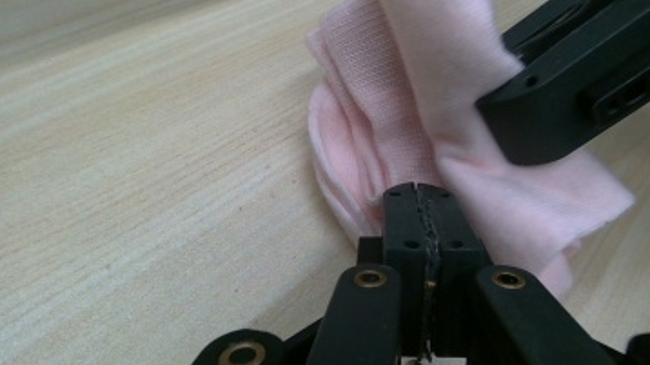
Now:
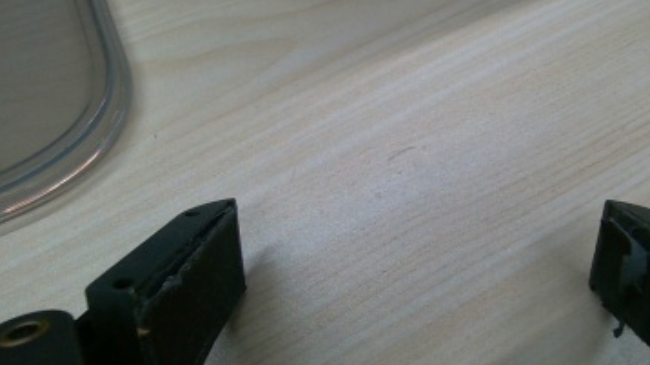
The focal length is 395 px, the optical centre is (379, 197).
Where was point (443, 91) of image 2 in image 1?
[61, 108]
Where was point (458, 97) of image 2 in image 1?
[78, 113]
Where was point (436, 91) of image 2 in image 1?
[51, 109]
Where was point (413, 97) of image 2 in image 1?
[17, 116]
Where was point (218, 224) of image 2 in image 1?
on the gripper
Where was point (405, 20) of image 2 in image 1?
[25, 32]
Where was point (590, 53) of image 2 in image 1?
[237, 62]
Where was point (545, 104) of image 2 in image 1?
[179, 114]
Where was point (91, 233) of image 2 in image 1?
out of view
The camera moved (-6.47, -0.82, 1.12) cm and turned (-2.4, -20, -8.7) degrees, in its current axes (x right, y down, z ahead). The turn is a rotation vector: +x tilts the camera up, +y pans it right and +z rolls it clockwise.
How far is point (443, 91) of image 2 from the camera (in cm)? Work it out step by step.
Match in image 1: (61, 108)
Lens distortion: small
Corrected for the turn = (61, 108) rotated by (2.4, 20, 8.7) degrees = (256, 77)
Disparity in x = 256 − 443 = -187 px
Pixels from centre = 256 − 379 = -123 px
Depth = (focal length × move right − pixels from centre × move ahead) ÷ disparity = (395 × (-6.47) − (-123) × 1.12) ÷ (-187) = (-2555.65 − (-137.76)) ÷ (-187) = -2417.89 ÷ (-187) = 12.9 cm
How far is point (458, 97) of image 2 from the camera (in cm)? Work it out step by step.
Match in image 1: (78, 113)
Lens distortion: small
Corrected for the turn = (78, 113) rotated by (2.4, 20, 8.7) degrees = (267, 82)
Disparity in x = 267 − 458 = -191 px
Pixels from centre = 267 − 379 = -112 px
Depth = (focal length × move right − pixels from centre × move ahead) ÷ disparity = (395 × (-6.47) − (-112) × 1.12) ÷ (-191) = (-2555.65 − (-125.44)) ÷ (-191) = -2430.21 ÷ (-191) = 12.7 cm
